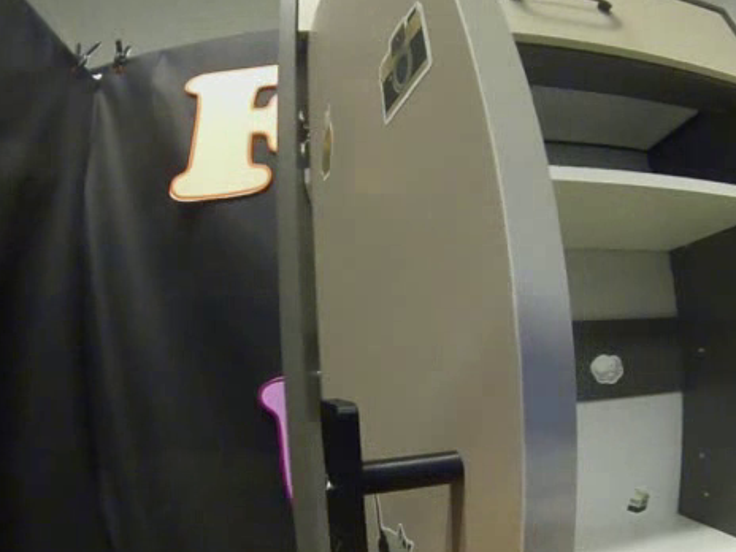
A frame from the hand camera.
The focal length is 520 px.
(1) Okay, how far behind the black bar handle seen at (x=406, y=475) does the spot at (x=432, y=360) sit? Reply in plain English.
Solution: About 3.5 cm further away.
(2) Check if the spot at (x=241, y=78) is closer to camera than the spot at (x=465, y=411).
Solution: No.
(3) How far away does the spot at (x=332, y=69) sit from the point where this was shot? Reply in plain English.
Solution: The depth is 31.1 cm.
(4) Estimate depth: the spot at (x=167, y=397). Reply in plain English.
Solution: Around 73.1 cm.
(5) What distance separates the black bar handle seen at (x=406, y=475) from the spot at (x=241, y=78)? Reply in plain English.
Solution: About 91.0 cm.
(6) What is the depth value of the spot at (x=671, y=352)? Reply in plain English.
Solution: Its depth is about 66.1 cm.
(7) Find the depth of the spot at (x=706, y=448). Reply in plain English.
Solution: Depth: 55.9 cm.
